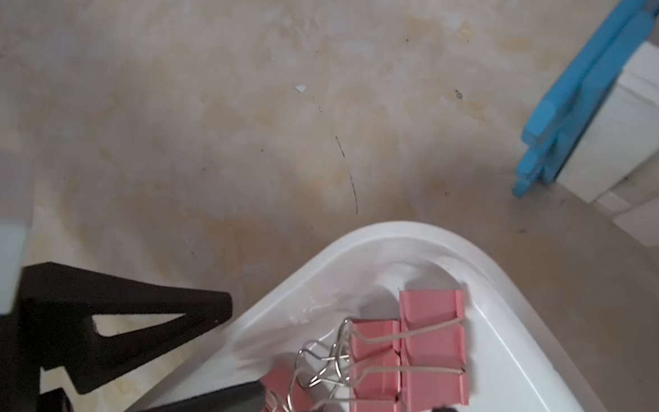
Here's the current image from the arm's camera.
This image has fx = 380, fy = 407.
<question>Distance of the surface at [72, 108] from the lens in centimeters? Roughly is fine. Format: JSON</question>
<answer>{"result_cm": 34}</answer>
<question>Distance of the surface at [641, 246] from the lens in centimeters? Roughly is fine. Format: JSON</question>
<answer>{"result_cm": 16}</answer>
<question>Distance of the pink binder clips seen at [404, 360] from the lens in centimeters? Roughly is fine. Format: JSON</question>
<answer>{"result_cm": 18}</answer>
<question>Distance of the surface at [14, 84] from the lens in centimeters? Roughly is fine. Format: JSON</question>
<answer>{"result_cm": 38}</answer>
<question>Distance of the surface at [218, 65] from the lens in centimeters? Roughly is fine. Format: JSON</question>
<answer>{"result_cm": 28}</answer>
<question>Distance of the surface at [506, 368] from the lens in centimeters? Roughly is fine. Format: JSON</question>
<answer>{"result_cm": 17}</answer>
